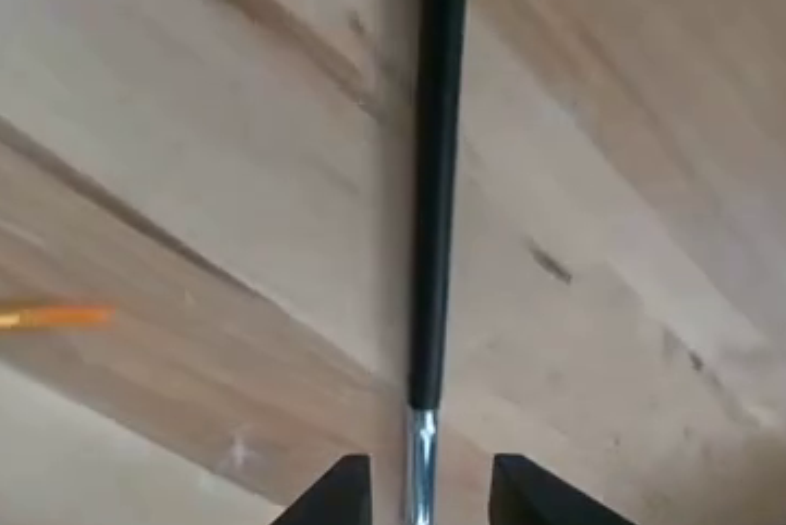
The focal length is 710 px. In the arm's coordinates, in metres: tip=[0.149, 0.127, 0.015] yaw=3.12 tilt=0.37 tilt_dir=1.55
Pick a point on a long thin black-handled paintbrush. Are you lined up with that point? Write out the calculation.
Long thin black-handled paintbrush: at (430, 225)
Spot straight below the gripper: (431, 359)
Error right in the image ~ -0.002 m
Error up in the image ~ 0.028 m
Image right, in the arm's axes = (cos(yaw), sin(yaw)) = (cos(3.12), sin(3.12)) = (-1.000, 0.022)
Image up, in the arm's axes = (-sin(yaw), cos(yaw)) = (-0.022, -1.000)
Move = error right * image right + error up * image up = -0.002 * (-1.000, 0.022) + 0.028 * (-0.022, -1.000) = (0.001, -0.028) m
Target = tip + move = (0.149, 0.127) + (0.001, -0.028) = (0.150, 0.099) m
Distance to move = sqrt(0.001**2 + (-0.028)**2) = 0.028 m
Lined up (within 0.02 m)? 0.028 >= 0.02, so no
